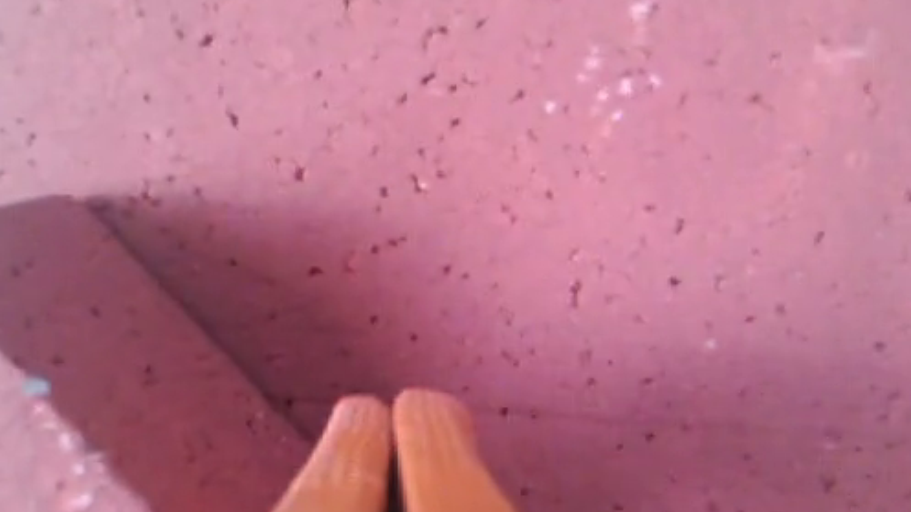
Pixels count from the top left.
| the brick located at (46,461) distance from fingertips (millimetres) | 46 |
